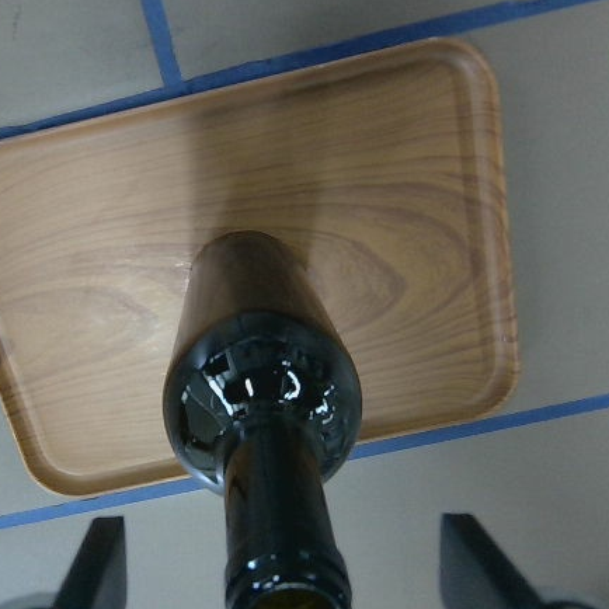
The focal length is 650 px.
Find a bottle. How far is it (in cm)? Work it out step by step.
Pixel: (261, 387)
Edges: (169, 437), (355, 437)
Size in the image = 355 - 169 = 186 px
Physical size ~ 6.4 cm
Depth = focal length * physical size / size in the image = 650 * 6.4 / 186 = 22.4 cm
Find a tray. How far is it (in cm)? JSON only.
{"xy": [364, 160], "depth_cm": 35.7}
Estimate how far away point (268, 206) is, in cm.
36.5
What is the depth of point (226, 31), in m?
0.335
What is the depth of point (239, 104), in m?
0.347
